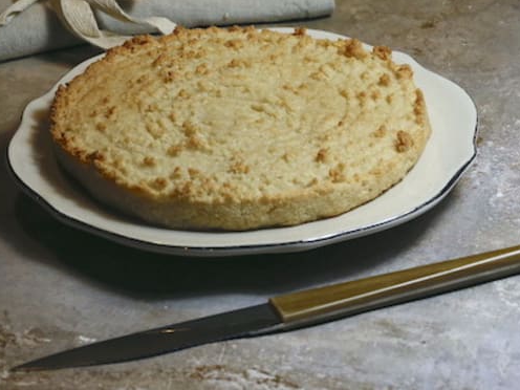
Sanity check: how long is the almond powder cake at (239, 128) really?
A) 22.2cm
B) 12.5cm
A)
